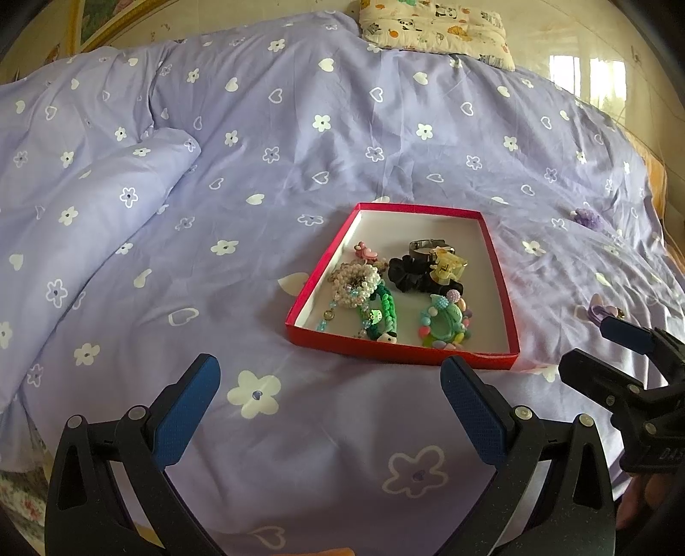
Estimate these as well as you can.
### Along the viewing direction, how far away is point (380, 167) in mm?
530 mm.

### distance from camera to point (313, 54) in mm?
446 mm.

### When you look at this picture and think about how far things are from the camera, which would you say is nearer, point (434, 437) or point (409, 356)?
Point (434, 437).

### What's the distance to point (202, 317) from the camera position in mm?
266 mm.

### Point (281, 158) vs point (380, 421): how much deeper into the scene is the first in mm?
393 mm.

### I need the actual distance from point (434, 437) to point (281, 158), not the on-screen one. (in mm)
590 mm.

